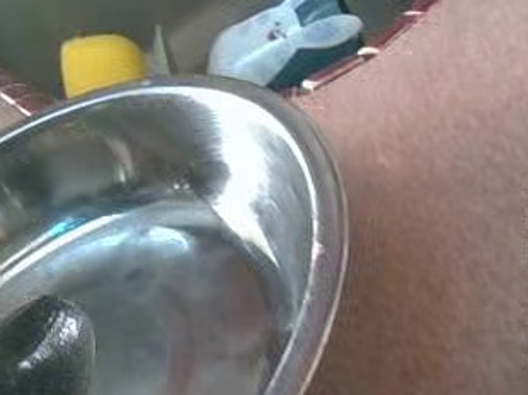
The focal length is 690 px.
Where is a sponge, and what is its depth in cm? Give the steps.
Pixel: (108, 60)
Endpoints: (61, 70), (140, 51)
Span in the image = √((140 - 61)² + (70 - 51)²) = 81 px
Actual span ≈ 5.0 cm
Distance from the camera = focal length · actual span / span in the image = 690 · 5.0 / 81 = 42.6 cm
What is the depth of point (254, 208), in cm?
15.4
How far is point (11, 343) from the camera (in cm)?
8.1
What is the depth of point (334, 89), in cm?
18.5
